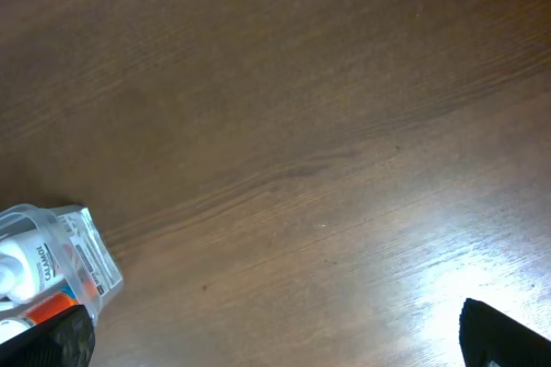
(1) Is the white bottle located at (x=21, y=273) less than 0.1 m away from the gripper tips or not? True or false?
Solution: false
